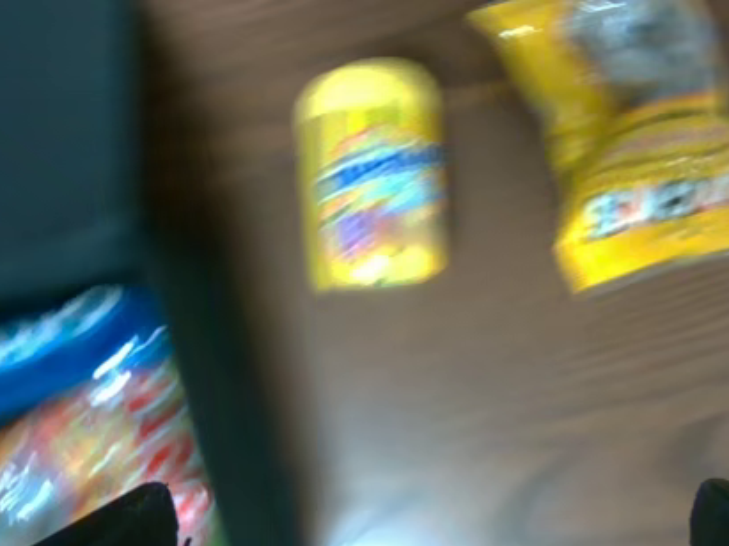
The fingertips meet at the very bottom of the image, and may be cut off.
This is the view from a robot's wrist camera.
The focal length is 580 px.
finger alignment to the yellow snack packet @ 369,133 ... Left 1.0 inches and up 1.6 inches
the yellow snack packet @ 369,133 distance to camera ... 9.4 inches
